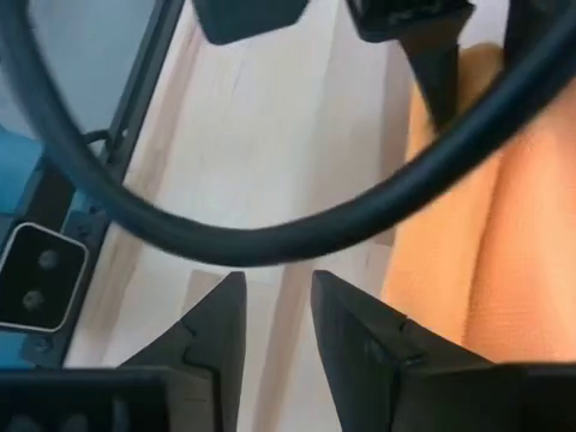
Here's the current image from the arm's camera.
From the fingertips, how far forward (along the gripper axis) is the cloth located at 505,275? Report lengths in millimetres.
approx. 28 millimetres
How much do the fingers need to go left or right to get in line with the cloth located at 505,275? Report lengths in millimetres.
86 millimetres right
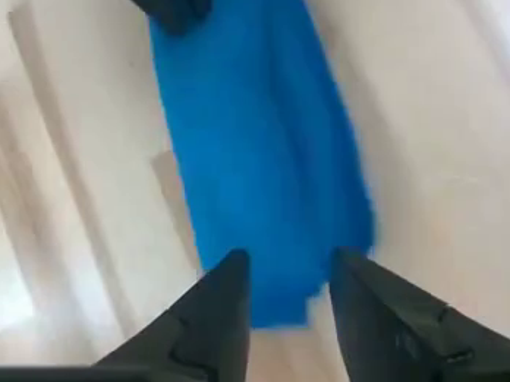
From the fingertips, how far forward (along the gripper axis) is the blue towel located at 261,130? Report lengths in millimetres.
approx. 59 millimetres
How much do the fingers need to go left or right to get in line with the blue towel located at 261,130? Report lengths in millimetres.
4 millimetres left
